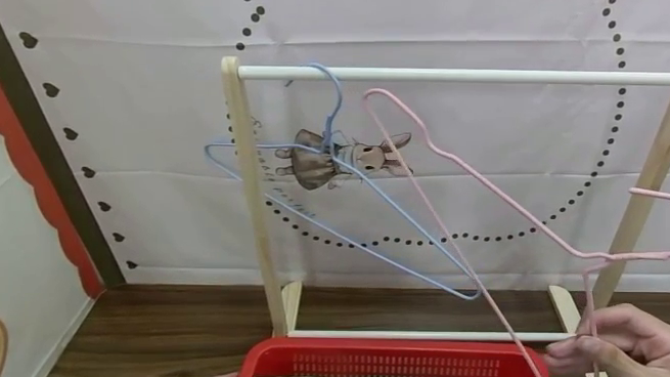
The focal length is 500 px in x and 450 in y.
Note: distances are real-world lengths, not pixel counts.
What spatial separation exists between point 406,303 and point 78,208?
0.479m

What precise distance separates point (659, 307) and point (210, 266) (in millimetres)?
721

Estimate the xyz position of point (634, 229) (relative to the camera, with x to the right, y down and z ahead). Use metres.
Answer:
(0.341, 0.052, 0.526)

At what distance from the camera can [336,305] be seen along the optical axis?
759 millimetres

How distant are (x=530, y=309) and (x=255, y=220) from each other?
0.445 metres

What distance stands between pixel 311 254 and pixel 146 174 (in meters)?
0.255

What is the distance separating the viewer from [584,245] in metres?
0.700

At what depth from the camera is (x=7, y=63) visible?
2.009 ft

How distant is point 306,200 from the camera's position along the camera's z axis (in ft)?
2.224

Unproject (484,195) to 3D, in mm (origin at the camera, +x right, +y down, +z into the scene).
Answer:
(210, 11, 679)

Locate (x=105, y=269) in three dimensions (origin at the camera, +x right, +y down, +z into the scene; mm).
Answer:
(-343, 136, 819)

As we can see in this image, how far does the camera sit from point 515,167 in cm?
64.6

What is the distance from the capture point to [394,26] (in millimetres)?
540

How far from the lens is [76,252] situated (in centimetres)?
77.0

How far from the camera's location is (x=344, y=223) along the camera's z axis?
2.271 ft

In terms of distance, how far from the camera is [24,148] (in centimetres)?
66.1
